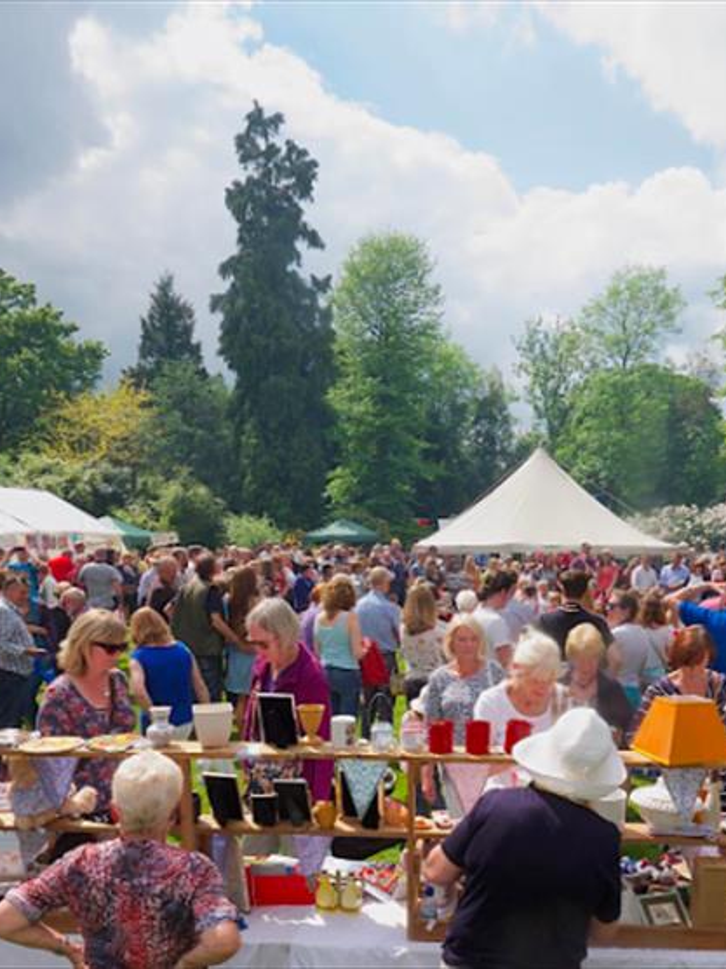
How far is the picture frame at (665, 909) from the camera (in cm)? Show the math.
Edges: (641, 911), (687, 908)
Real size ≈ 17.7 cm
Size in the image = sqrt((687 - 641)^2 + (911 - 908)^2) = 46 px
Focal length ≈ 930 px
Distance = focal length * real size / size in the image = 930 * 17.7 / 46 = 357.8 cm
